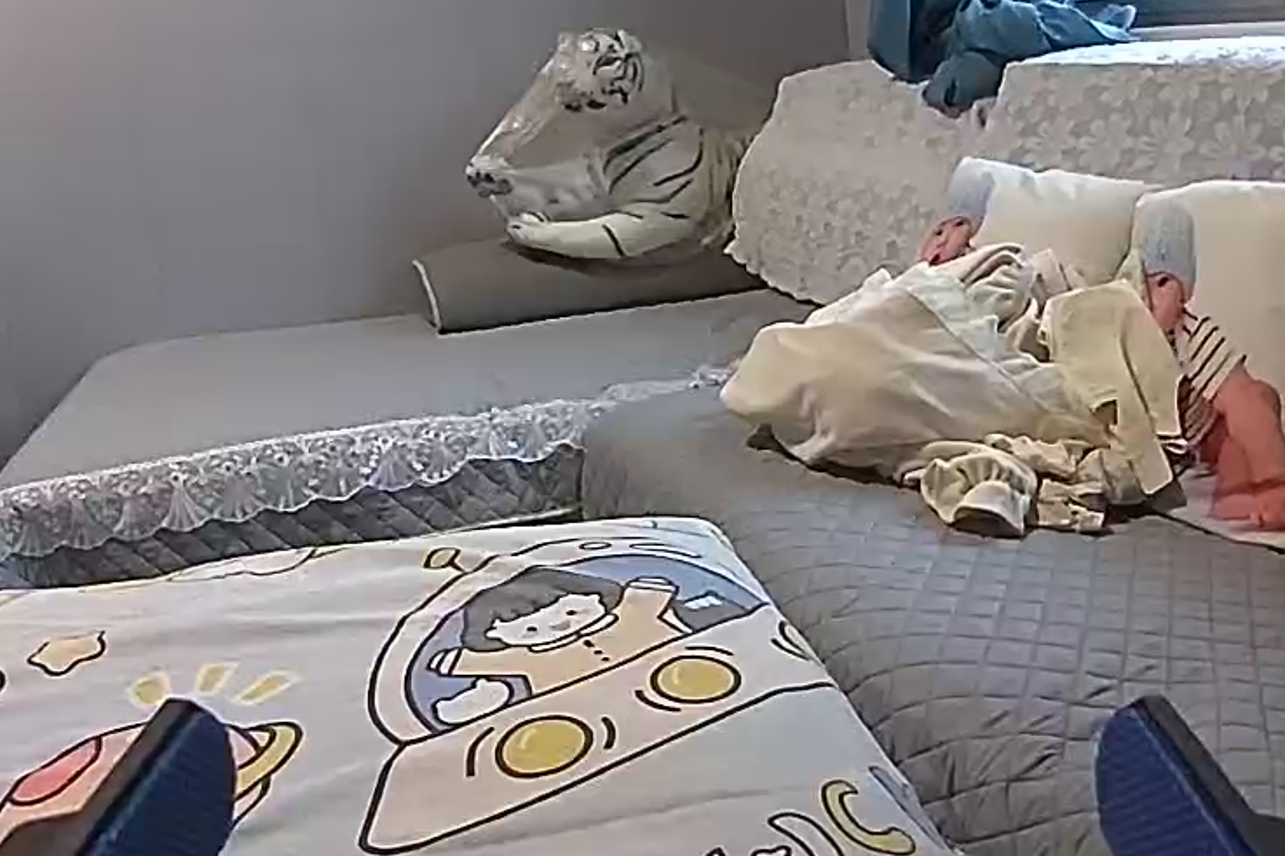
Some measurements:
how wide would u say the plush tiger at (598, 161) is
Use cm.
54.4cm
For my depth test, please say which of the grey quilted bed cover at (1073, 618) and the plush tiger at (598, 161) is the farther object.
the plush tiger
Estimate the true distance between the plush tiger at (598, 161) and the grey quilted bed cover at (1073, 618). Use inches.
67.6in
